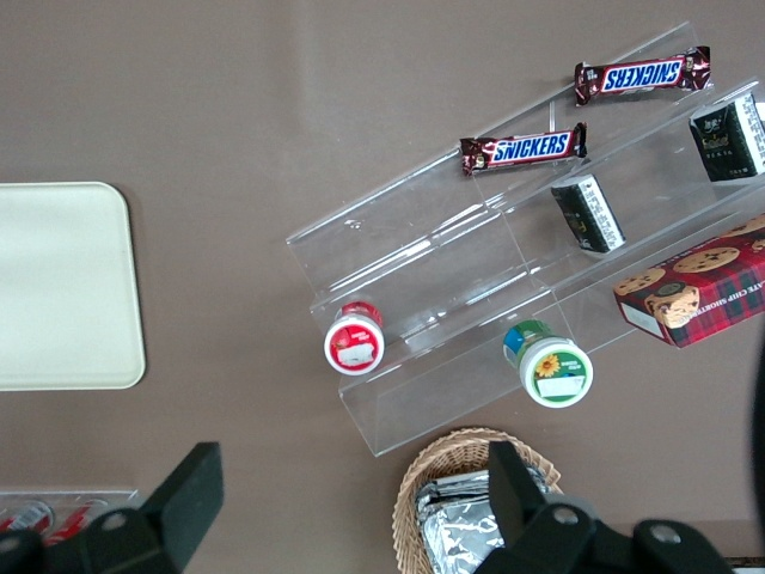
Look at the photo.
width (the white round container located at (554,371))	5.3 centimeters
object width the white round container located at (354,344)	4.9 centimeters
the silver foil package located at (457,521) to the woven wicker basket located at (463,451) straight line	9.3 centimeters
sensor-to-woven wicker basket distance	60.6 centimeters
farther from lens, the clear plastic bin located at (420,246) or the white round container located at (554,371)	the clear plastic bin
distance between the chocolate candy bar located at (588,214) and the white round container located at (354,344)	24.7 centimeters
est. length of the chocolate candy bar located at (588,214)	8.1 centimeters
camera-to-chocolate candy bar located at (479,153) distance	50.9 centimeters
